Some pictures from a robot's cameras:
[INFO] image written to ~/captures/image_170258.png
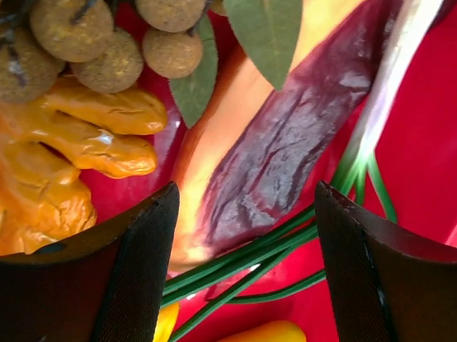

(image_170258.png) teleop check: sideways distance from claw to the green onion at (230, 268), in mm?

left by 10 millimeters

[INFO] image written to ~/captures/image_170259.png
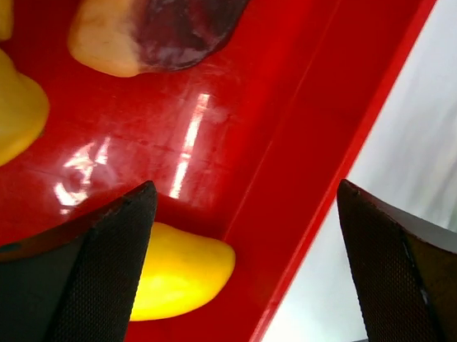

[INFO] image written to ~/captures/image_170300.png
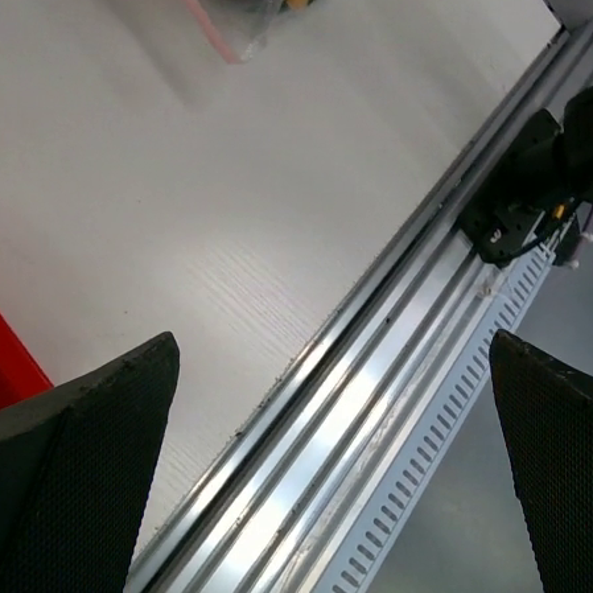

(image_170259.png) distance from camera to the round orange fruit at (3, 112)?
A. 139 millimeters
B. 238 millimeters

A

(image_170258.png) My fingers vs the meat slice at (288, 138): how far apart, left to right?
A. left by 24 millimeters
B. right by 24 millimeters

B

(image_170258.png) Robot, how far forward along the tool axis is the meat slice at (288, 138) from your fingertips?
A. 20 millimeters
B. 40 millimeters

B

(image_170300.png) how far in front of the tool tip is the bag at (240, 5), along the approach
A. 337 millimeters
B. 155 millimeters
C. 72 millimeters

A

